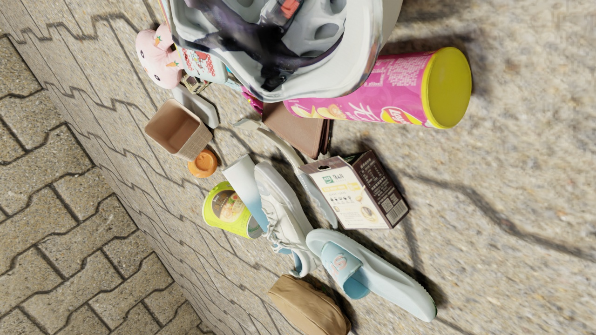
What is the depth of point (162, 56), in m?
0.787
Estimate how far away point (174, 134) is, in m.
0.837
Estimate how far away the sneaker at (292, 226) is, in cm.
79.7
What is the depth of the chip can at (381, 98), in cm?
45.7
